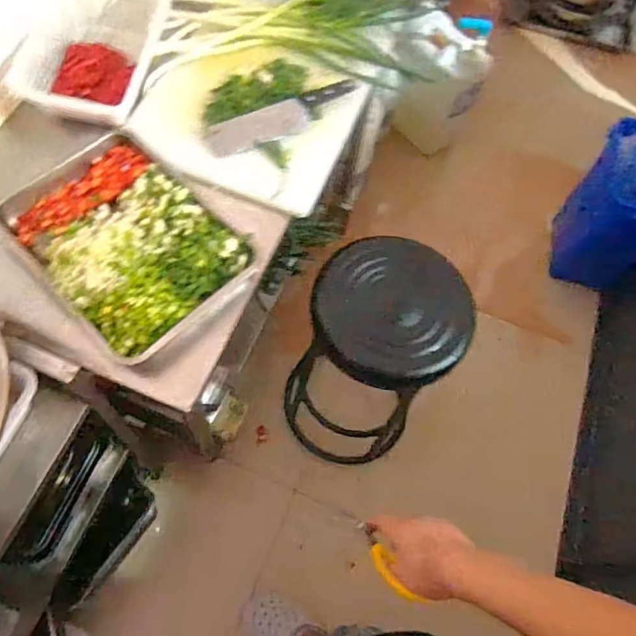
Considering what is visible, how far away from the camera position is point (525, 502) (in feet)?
4.682

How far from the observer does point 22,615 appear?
0.920 meters

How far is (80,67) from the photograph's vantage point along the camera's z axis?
920mm

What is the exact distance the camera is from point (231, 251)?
796 mm

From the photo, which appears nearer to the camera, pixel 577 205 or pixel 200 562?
pixel 200 562

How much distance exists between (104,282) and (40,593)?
2.184 ft

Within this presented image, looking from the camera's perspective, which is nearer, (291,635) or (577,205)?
(291,635)

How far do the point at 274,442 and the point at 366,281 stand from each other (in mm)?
691

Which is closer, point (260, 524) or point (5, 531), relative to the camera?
point (5, 531)

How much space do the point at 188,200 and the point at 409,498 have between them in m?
1.060

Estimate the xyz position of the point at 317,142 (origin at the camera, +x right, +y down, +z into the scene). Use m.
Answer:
(-0.003, -0.328, 0.943)

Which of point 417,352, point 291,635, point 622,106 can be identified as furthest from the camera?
point 622,106

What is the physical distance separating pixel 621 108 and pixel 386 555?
102.29 inches

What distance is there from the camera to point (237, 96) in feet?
3.108

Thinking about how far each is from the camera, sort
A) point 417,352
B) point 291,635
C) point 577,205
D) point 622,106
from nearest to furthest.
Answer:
point 417,352 → point 291,635 → point 577,205 → point 622,106

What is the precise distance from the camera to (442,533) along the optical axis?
56.1 cm

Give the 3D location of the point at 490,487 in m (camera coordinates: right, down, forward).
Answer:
(0.471, 0.469, 1.449)

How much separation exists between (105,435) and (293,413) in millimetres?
590

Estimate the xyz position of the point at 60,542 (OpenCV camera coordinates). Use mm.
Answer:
(-517, 452, 981)

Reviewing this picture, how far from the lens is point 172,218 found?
82.2 cm

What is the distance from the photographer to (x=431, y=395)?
1466mm

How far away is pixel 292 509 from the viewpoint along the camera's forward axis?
132.3 centimetres

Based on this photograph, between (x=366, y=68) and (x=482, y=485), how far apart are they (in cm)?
111.8
